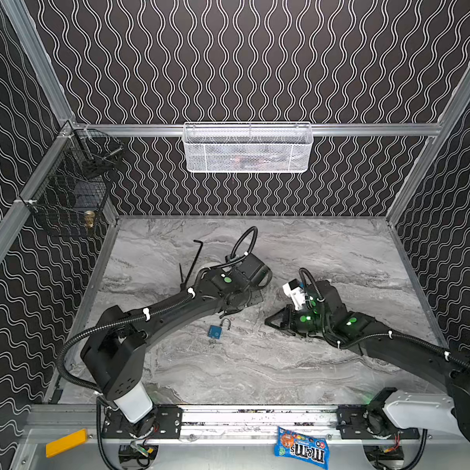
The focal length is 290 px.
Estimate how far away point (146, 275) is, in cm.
105.1
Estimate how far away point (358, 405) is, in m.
0.786
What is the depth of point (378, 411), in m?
0.656
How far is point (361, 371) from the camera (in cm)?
84.5
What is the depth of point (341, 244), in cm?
114.6
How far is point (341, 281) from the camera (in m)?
1.033
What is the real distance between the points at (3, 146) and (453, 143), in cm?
125.5
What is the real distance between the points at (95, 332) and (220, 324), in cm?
53.6
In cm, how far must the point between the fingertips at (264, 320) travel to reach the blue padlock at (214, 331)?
18.9
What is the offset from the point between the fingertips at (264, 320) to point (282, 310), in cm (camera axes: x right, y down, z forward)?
4.3, -3.6, -4.6
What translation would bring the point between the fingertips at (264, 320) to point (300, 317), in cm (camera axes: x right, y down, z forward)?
8.0, -2.7, -8.7
